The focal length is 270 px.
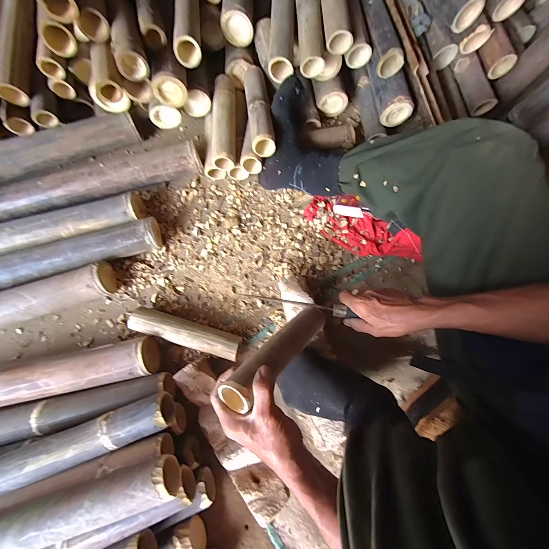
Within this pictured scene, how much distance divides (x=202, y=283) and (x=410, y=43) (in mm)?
697

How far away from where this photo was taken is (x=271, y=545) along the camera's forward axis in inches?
19.35

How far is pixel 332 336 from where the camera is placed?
56.7 centimetres

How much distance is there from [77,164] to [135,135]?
183 mm

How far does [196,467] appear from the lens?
489 millimetres

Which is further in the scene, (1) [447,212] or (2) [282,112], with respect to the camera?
(2) [282,112]

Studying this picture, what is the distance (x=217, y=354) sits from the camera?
544mm

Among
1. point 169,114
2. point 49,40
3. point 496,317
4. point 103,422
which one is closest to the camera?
point 496,317

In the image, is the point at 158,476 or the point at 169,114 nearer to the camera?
the point at 158,476

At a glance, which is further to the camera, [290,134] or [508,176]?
[290,134]

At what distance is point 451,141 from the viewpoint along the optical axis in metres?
0.429

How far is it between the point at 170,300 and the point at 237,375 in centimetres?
31.9

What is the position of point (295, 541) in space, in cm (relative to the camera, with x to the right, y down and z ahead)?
(3.9, 49.5, 49.2)

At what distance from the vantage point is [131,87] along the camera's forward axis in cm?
59.1

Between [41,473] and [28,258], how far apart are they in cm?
41.1

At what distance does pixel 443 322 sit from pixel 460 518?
29.8cm

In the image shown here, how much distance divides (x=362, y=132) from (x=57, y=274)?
0.809 metres

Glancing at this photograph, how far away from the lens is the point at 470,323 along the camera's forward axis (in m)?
0.376

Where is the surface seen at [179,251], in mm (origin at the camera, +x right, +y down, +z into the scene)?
(-230, -57, 644)

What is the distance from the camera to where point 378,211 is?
52.3cm

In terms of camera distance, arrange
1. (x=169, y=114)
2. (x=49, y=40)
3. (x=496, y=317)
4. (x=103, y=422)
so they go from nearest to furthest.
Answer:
(x=496, y=317), (x=103, y=422), (x=49, y=40), (x=169, y=114)

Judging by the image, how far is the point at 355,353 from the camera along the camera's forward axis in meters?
0.558

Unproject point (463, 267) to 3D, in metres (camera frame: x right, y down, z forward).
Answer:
(0.313, -0.011, 0.438)
